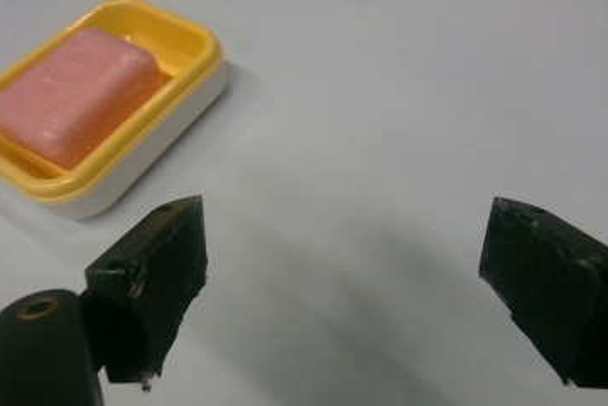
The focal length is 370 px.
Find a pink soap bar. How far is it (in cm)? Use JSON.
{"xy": [58, 110], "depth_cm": 17.7}
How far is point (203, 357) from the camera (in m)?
0.161
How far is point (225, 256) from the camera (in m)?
0.184
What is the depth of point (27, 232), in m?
0.192
